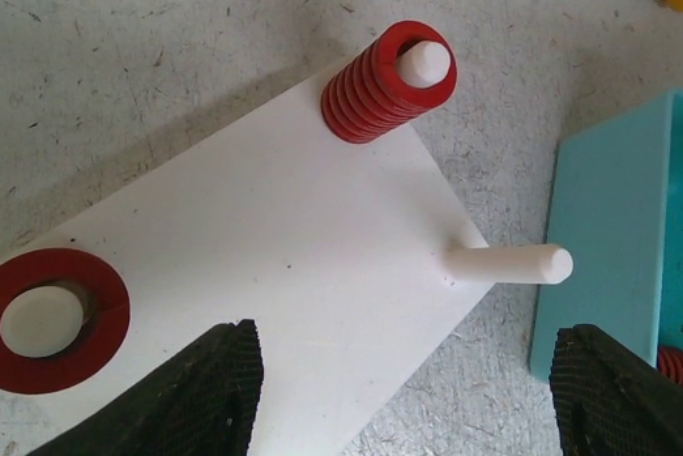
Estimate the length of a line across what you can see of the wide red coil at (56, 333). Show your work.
True size ≈ 2.9 cm
Edge pixels: (56, 248), (56, 391)
Size in pixels = 391 - 248 = 143 px
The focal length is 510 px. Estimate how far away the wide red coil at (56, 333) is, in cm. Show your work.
Depth = focal length × true size / size in pixels = 510 × 2.9 / 143 = 10.3 cm
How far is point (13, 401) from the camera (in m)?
0.151
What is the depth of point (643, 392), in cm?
6.9
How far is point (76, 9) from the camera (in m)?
0.176
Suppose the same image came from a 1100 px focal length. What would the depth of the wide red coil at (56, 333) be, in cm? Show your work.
Depth = focal length × true size / size in pixels = 1100 × 2.9 / 143 = 22.3 cm
